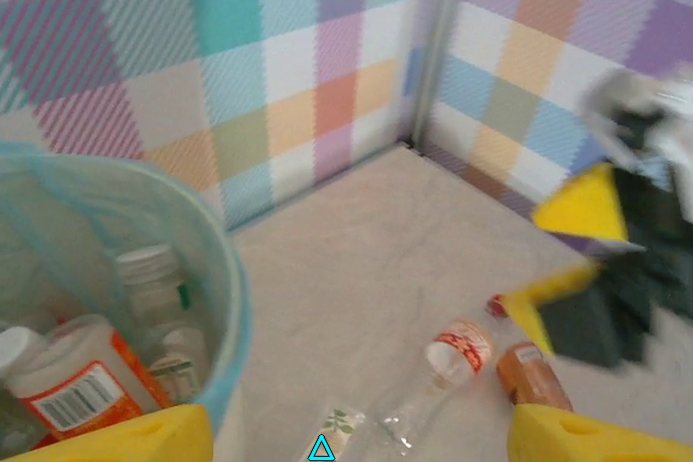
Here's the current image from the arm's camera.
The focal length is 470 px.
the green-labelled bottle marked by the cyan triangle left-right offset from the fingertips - 3.2cm left
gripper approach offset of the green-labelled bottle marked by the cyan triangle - 24.0cm
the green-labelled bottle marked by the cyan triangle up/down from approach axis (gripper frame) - 27.9cm down
